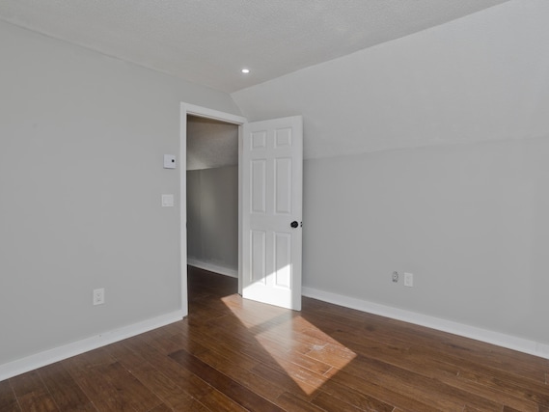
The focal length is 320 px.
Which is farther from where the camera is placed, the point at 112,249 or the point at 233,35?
the point at 112,249

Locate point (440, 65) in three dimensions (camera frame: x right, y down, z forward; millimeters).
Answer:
(1207, -1024, 2269)

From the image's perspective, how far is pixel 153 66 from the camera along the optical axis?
111 inches

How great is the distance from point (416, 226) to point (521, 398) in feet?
4.80

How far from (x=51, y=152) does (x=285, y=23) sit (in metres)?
1.88

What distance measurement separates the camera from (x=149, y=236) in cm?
291

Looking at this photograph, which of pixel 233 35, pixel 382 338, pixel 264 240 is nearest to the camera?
pixel 233 35

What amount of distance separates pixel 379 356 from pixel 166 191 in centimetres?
229

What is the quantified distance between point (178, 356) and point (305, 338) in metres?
1.00

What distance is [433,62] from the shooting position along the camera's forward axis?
7.46 feet

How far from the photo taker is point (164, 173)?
2993mm

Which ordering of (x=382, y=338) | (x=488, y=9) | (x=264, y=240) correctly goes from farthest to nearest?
(x=264, y=240) > (x=382, y=338) > (x=488, y=9)

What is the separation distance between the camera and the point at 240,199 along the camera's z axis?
12.4 feet

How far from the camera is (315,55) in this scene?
2.55 metres

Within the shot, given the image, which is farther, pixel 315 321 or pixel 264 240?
pixel 264 240

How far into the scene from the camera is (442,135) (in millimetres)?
2699

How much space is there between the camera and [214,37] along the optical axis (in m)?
2.28

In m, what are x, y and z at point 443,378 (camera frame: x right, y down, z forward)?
(1.11, 1.13, 2.04)

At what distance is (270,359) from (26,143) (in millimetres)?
2277

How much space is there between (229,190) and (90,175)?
7.58 feet

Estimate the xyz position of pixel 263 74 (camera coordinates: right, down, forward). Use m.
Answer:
(-0.10, -1.22, 2.97)

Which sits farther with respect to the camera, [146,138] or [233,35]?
[146,138]

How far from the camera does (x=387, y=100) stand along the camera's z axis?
8.89ft
